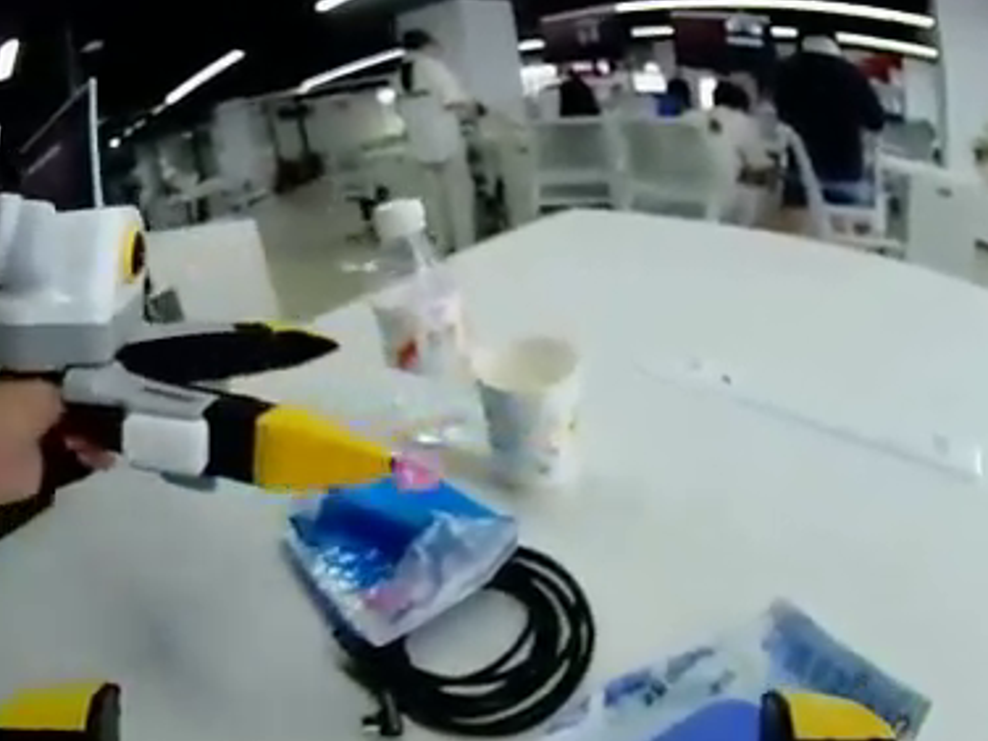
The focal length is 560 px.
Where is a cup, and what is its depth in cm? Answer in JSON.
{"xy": [545, 421], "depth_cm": 31.6}
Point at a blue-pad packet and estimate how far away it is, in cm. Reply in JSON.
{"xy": [405, 561], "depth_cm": 25.1}
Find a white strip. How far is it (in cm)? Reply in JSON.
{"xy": [224, 61], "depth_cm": 429.3}
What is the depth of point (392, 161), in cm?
387.7
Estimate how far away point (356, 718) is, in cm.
24.1
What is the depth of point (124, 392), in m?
0.200
